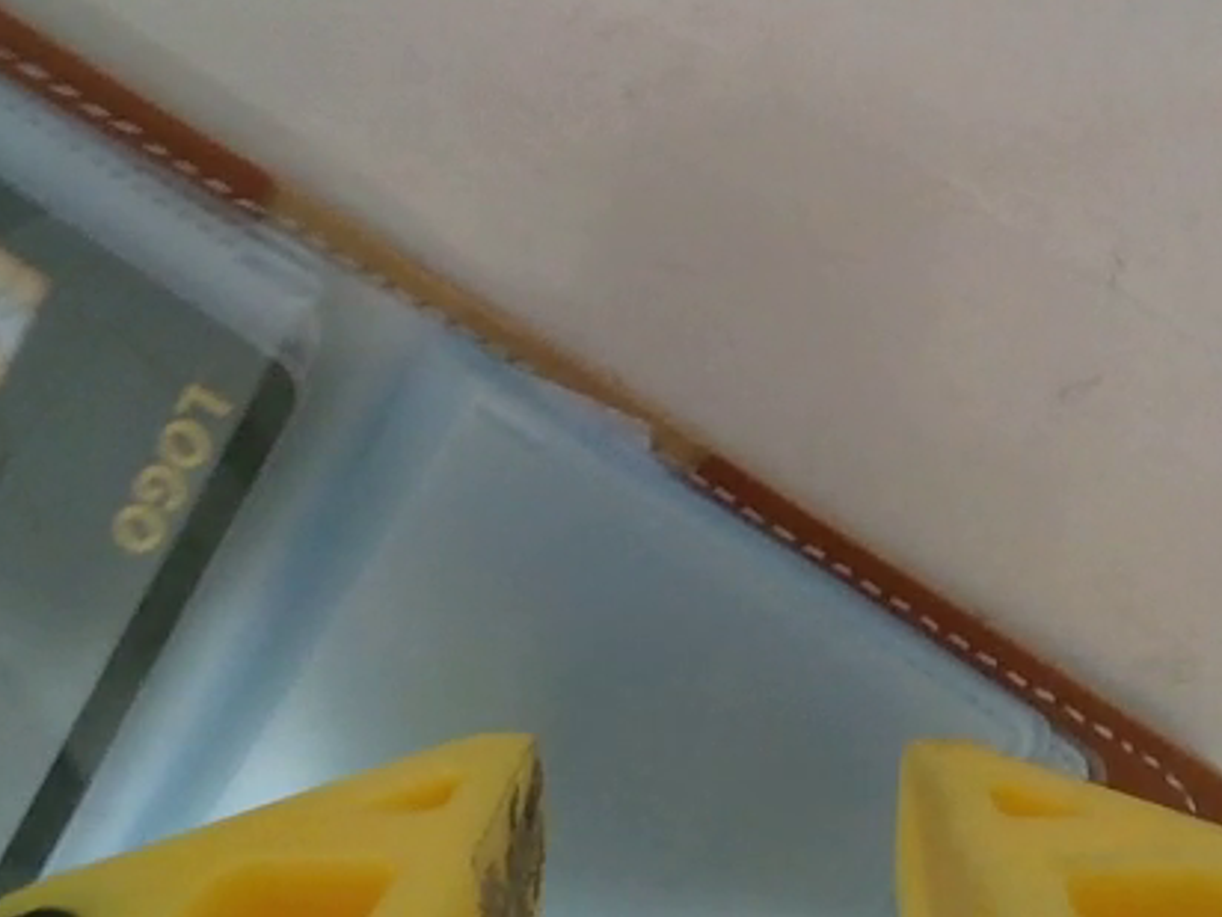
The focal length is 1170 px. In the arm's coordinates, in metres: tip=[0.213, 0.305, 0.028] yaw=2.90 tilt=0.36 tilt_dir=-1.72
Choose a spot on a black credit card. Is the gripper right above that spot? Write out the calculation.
Black credit card: pixel (16, 437)
Spot straight below the gripper: (726, 737)
Gap right in the picture: about -0.067 m
Gap up in the picture: about 0.026 m
Picture right, in the arm's axes = (cos(yaw), sin(yaw)) = (cos(2.90), sin(2.90)) = (-0.971, 0.239)
Picture up, in the arm's axes = (-sin(yaw), cos(yaw)) = (-0.239, -0.971)
Move = gap right * picture right + gap up * picture up = -0.067 * (-0.971, 0.239) + 0.026 * (-0.239, -0.971) = (0.059, -0.041) m
Goal = tip + move = (0.213, 0.305) + (0.059, -0.041) = (0.272, 0.264) m
Distance to move = sqrt(0.059^2 + (-0.041)^2) = 0.072 m
Lined up (within 0.02 m)? 0.072 >= 0.02, so no
